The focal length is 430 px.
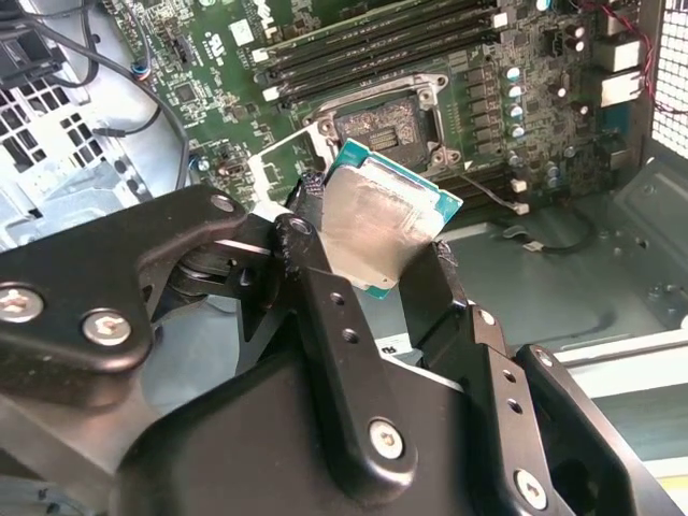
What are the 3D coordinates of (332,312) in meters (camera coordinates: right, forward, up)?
(-0.002, 0.082, -0.011)

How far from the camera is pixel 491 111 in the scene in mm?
294

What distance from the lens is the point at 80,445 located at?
0.054 m

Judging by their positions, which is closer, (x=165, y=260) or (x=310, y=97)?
(x=165, y=260)

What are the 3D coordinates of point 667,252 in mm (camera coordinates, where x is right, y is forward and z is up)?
(181, 235, 2)

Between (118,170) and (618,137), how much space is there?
37.2 cm

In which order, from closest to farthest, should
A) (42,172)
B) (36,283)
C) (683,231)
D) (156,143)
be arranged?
1. (36,283)
2. (683,231)
3. (42,172)
4. (156,143)

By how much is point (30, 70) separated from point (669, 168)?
364 mm

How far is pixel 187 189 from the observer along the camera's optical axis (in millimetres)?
101

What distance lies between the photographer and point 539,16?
0.856 feet

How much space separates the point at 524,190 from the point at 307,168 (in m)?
0.162

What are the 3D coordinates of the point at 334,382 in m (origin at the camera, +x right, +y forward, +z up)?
(-0.001, 0.067, -0.020)

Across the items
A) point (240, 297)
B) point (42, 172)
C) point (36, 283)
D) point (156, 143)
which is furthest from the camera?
point (156, 143)

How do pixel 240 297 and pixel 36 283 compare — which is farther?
pixel 240 297

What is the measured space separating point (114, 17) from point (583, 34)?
29.4 centimetres

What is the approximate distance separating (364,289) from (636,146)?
0.238m

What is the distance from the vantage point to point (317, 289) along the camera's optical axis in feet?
0.283

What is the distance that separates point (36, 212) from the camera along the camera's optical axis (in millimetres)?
259

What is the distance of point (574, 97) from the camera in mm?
287

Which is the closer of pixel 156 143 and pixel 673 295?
pixel 673 295

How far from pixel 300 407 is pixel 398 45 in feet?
0.855

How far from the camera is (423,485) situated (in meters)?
0.066

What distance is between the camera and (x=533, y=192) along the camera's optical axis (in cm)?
33.1
